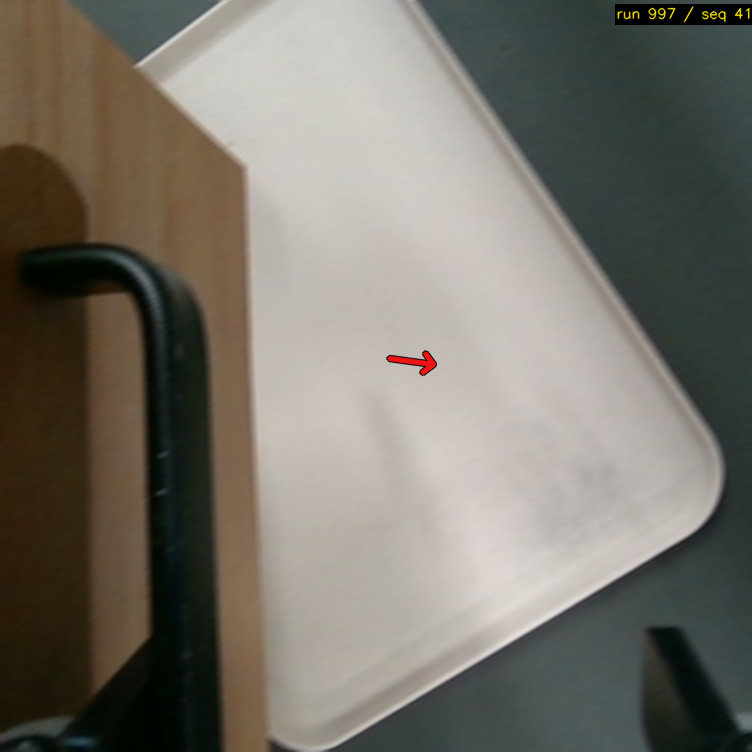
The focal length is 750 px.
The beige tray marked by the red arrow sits 24.6 centimeters from the gripper's fingertips.
